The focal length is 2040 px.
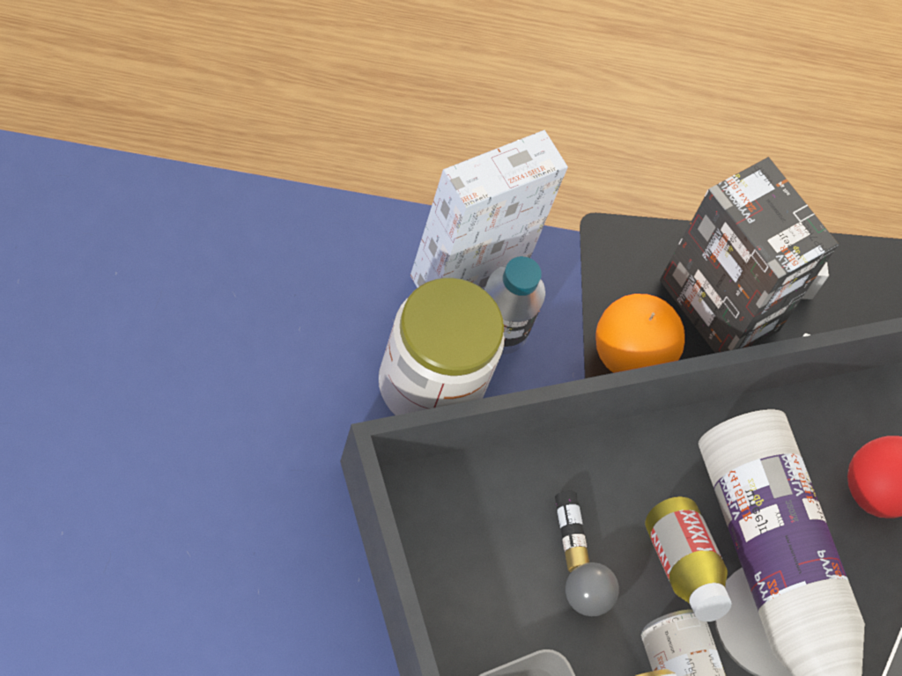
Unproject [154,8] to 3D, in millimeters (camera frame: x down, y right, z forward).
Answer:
(-422, -379, 2611)

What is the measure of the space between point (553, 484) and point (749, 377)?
0.19m

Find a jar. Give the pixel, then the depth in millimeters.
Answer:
(441, 347), 1608 millimeters

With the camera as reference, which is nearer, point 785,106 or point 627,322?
point 627,322

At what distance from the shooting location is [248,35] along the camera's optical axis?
261.6 cm

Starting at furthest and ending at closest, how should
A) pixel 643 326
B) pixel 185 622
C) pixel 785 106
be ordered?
pixel 785 106
pixel 643 326
pixel 185 622

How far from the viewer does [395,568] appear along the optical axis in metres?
1.56

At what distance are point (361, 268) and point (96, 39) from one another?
37.34 inches

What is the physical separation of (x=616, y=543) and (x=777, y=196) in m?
0.31

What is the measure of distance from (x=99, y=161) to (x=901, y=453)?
724 millimetres

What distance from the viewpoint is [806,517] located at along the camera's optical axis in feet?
5.35

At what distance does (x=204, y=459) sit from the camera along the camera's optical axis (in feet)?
5.44

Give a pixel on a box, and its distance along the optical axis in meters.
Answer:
[747,258], 1.664 meters

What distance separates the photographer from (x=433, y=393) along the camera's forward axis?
163.5 cm

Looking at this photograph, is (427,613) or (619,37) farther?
(619,37)

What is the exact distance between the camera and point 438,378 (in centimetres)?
161.5

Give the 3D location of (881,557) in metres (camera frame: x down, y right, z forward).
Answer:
(0.185, 0.362, 1.715)

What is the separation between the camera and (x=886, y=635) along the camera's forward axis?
1684 mm

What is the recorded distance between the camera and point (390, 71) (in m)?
2.63
